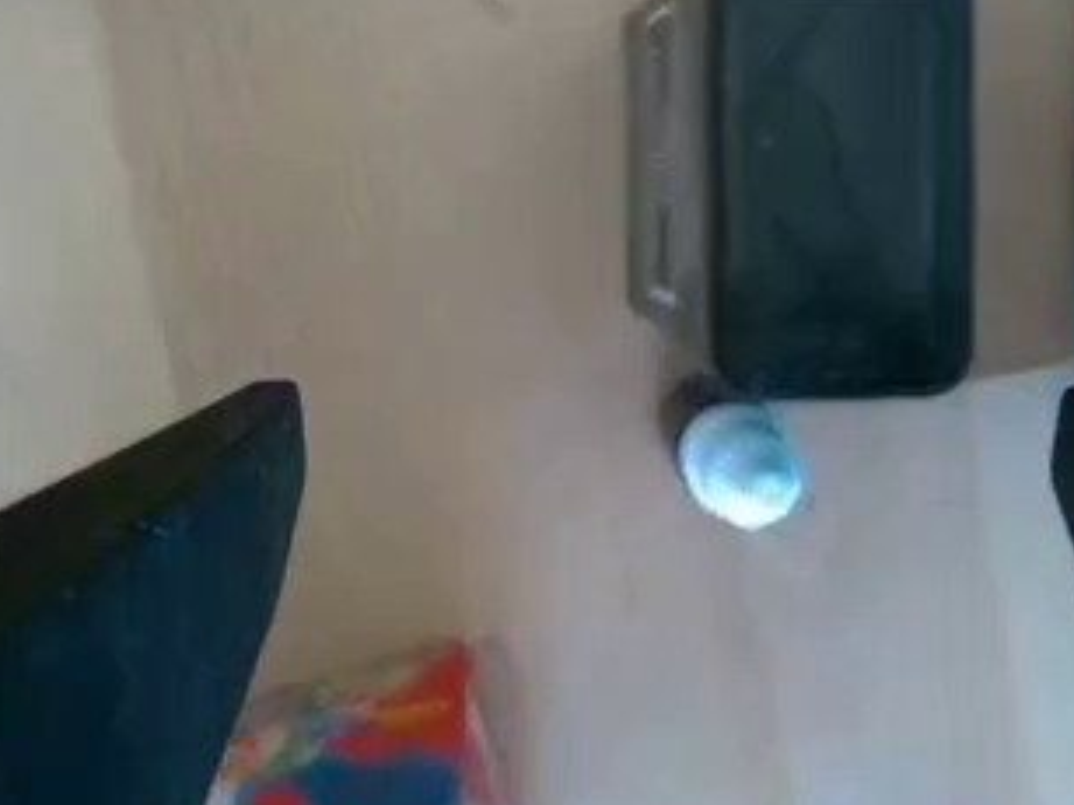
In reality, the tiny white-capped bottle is 18 mm wide.
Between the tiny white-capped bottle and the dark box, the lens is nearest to the dark box.
